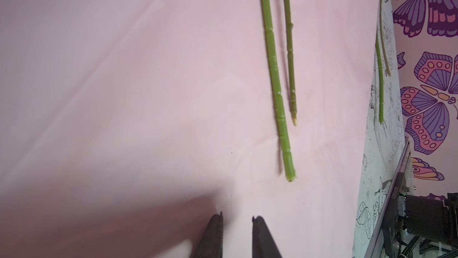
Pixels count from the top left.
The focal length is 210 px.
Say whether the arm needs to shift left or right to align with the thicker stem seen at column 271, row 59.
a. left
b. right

b

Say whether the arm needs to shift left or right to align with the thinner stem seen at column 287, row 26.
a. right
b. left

a

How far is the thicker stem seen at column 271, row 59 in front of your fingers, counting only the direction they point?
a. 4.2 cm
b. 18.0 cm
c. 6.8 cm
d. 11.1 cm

c

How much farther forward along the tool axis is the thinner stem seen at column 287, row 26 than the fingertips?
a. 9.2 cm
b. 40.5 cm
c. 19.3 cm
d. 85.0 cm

a

